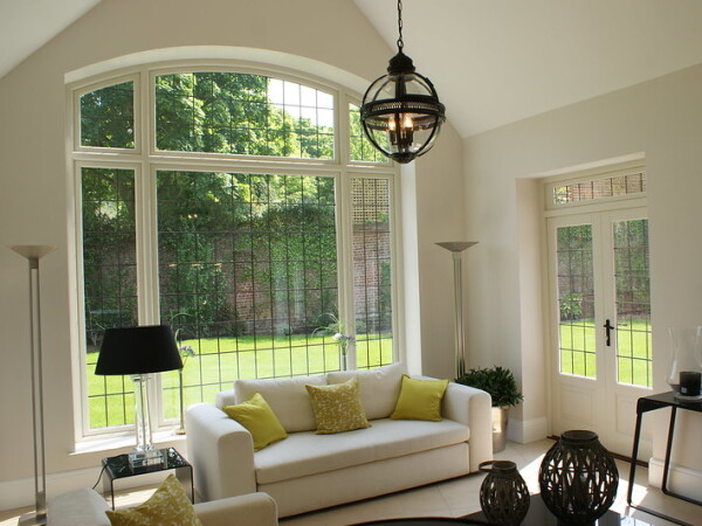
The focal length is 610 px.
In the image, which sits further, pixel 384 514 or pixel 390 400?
pixel 390 400

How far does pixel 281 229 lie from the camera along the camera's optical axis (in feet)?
18.0

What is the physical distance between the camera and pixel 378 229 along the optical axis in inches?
234

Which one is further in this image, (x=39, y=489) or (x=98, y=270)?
(x=98, y=270)

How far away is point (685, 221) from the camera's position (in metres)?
4.13

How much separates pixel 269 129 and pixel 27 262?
2.25 metres

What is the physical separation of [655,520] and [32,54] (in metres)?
5.21

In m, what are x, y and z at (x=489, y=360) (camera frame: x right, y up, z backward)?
(1.32, -0.93, -5.87)

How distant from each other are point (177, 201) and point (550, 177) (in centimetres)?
326

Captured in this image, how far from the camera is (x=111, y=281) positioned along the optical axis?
4863 mm

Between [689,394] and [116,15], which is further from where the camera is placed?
[116,15]

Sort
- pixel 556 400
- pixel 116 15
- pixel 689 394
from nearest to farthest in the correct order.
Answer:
pixel 689 394 → pixel 116 15 → pixel 556 400

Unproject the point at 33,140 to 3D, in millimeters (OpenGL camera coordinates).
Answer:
(-2282, 878, -4414)

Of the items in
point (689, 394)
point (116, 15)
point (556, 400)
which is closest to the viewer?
point (689, 394)

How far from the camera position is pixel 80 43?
179 inches

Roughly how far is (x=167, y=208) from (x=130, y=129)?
2.28 feet

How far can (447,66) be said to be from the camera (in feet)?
17.7

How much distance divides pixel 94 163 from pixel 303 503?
3.00 m

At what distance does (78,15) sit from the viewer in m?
4.45

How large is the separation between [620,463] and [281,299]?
309 cm

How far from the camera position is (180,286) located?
5.11 metres

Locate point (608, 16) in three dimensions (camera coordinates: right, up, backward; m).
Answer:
(1.72, 1.64, -4.09)

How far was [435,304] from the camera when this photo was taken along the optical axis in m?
5.84
